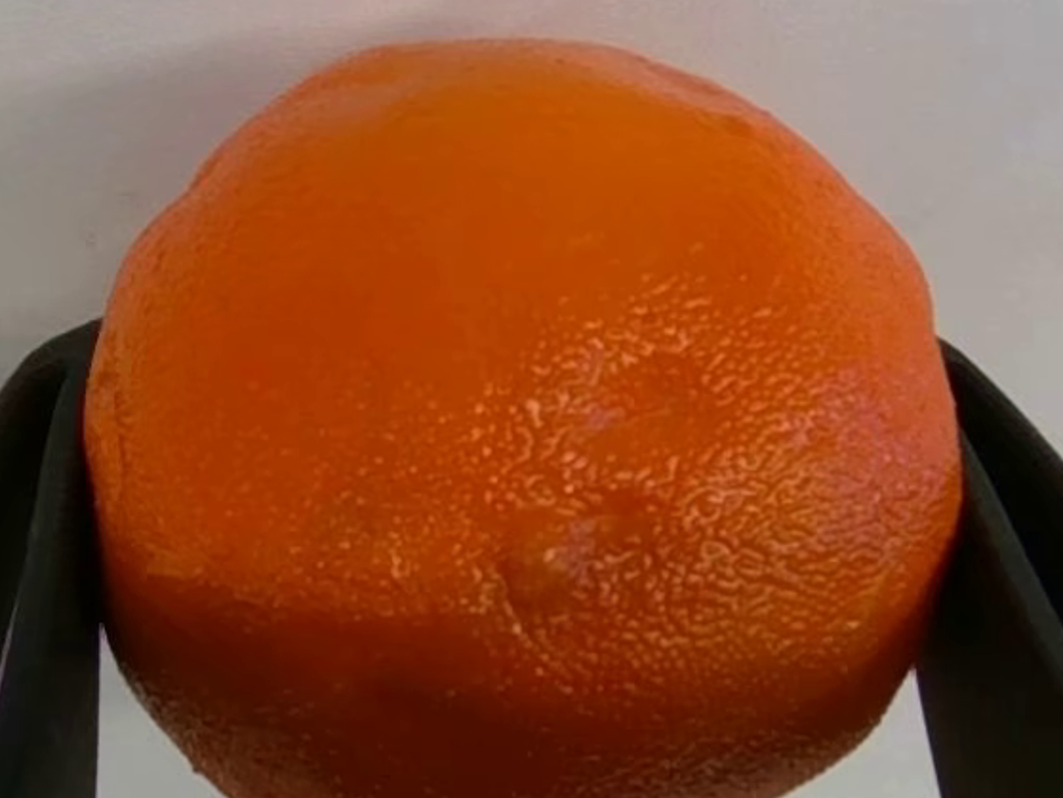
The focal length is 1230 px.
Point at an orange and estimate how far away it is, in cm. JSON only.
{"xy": [522, 463], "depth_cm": 8.0}
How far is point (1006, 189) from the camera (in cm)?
15.2
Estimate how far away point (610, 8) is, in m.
0.138
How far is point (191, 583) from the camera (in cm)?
8.6
